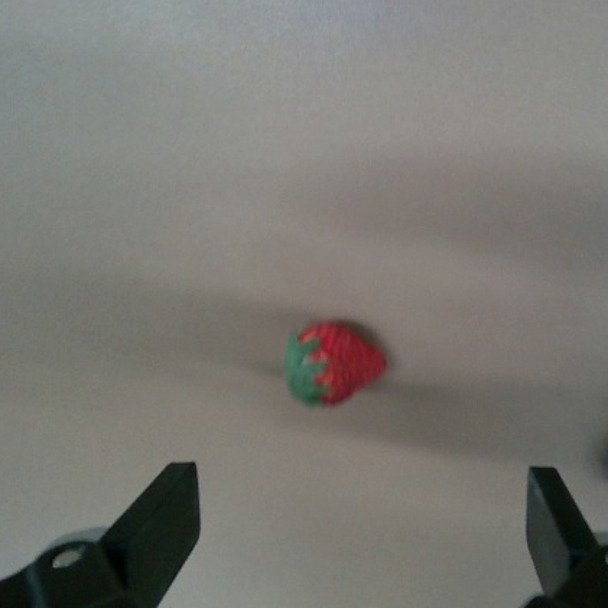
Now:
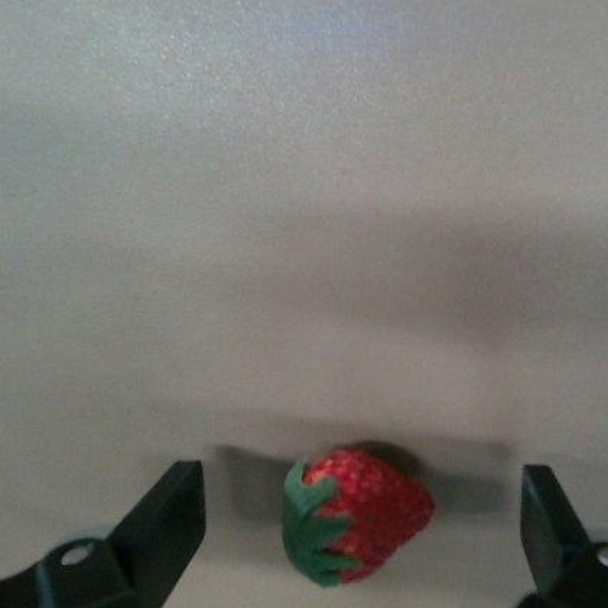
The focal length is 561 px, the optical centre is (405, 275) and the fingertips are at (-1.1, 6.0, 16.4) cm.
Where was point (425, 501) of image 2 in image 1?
[380, 360]
